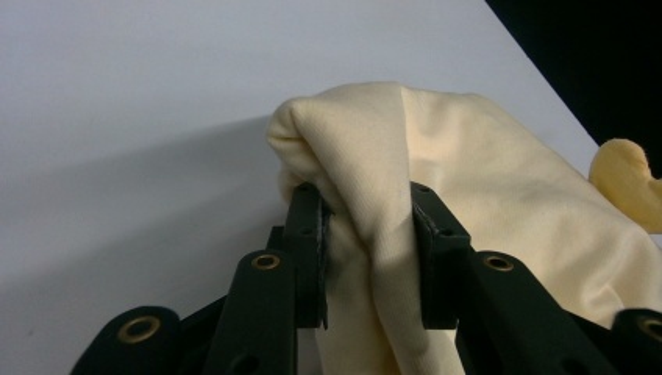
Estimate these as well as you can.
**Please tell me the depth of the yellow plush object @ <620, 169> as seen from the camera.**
16.2 cm

